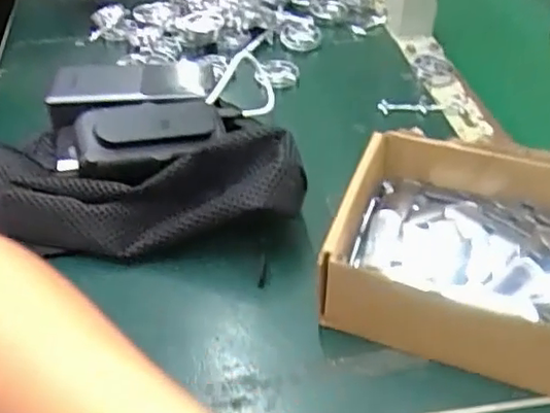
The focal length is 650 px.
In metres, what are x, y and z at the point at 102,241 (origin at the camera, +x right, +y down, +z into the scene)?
(-0.115, 0.023, 0.426)

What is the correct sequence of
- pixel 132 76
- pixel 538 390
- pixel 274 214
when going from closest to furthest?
pixel 538 390 < pixel 274 214 < pixel 132 76

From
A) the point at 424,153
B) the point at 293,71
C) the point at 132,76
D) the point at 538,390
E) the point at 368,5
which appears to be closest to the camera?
the point at 538,390

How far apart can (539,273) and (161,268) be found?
0.230 metres

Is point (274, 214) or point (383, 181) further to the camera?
point (383, 181)

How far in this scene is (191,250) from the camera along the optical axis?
42.3 centimetres

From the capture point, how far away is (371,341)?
38.1 cm

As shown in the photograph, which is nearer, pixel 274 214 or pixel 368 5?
pixel 274 214

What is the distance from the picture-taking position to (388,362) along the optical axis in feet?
1.216

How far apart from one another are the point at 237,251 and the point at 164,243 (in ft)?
0.161

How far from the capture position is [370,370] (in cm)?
37.0

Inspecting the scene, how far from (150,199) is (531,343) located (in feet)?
0.804

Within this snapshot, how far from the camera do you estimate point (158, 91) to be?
1.625ft

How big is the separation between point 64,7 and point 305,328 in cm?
52.5

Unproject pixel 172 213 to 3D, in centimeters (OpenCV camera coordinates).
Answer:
(-6.8, 0.5, 42.8)

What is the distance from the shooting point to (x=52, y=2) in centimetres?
74.2

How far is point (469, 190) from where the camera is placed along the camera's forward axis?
45.4 centimetres

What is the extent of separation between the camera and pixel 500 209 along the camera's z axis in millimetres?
435

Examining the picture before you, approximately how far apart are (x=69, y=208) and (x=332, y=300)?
7.28 inches

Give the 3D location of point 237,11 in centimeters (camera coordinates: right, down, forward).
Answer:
(-3.9, -20.0, 66.9)

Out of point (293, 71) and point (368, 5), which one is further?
point (368, 5)

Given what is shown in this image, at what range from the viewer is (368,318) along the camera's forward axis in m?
0.372
